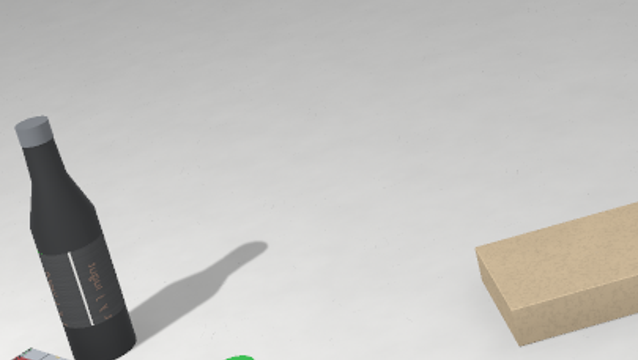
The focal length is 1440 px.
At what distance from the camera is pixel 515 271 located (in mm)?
1223

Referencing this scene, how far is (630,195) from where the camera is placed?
4.535 feet

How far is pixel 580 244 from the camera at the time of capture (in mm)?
1239

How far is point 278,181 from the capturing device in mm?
1627

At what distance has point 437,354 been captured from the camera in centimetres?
119.9

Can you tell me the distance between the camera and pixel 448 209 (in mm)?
1452

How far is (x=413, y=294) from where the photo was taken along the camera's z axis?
1.305 meters

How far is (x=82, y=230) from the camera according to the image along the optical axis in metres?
1.283
